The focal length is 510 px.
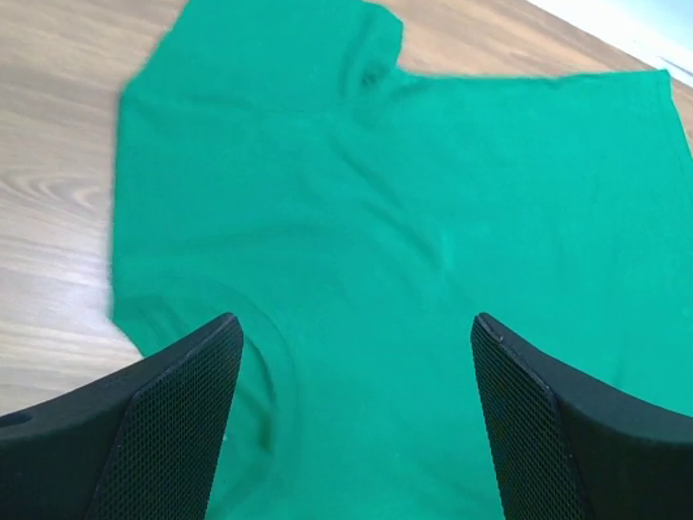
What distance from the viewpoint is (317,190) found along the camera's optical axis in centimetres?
39.9

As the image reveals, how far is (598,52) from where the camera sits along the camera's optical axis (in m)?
0.540

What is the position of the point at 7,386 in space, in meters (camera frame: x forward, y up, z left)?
(0.313, -0.076, 0.202)

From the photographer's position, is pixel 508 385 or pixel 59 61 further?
pixel 59 61

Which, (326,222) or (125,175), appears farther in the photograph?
(326,222)

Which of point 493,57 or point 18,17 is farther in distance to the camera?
point 493,57

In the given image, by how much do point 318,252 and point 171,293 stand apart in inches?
4.29

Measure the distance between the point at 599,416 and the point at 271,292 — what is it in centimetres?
31.4

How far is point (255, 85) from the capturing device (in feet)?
1.299

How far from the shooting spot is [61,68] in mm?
351

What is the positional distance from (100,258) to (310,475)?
20.6 centimetres

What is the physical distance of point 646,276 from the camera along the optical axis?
0.513 metres

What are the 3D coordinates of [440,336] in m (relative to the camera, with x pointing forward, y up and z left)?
(0.416, -0.063, -0.078)

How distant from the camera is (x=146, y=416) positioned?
9.3cm

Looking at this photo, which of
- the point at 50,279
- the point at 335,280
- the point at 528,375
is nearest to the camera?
the point at 528,375

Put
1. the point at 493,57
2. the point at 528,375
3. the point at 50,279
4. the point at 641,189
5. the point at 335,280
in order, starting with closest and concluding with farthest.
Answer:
1. the point at 528,375
2. the point at 50,279
3. the point at 335,280
4. the point at 493,57
5. the point at 641,189

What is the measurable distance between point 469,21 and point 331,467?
0.416 meters

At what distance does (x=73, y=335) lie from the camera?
329 millimetres

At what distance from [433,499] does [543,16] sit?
481 mm

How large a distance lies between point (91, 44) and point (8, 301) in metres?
0.181

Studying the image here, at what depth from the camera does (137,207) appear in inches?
13.92

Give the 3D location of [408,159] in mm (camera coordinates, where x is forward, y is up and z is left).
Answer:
(432, 85, -53)

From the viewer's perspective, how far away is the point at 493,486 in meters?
0.413
